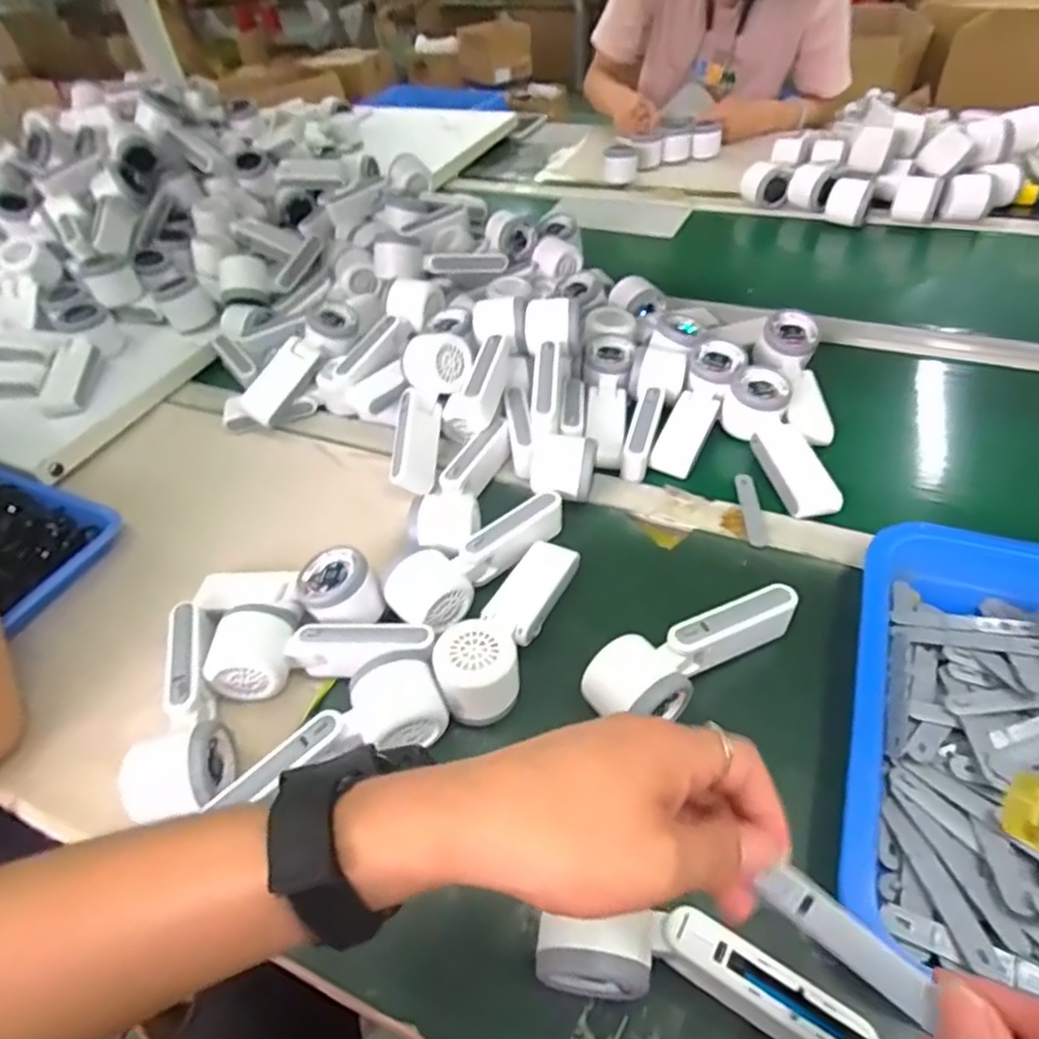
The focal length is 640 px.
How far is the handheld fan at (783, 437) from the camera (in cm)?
59.8
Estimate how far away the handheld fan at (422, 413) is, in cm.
63.6
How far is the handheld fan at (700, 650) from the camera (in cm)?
45.9
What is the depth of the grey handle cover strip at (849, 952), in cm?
24.3
